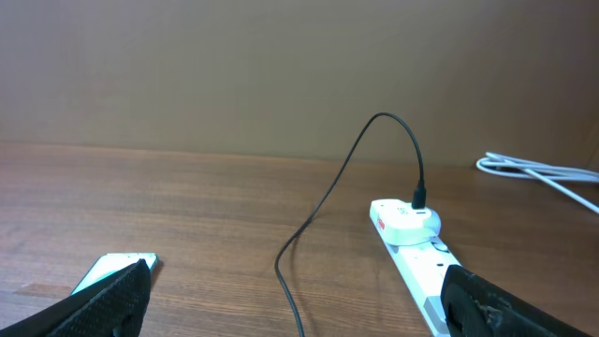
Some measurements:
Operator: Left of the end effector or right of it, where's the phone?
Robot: left
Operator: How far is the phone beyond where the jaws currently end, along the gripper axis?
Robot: 19.3 cm
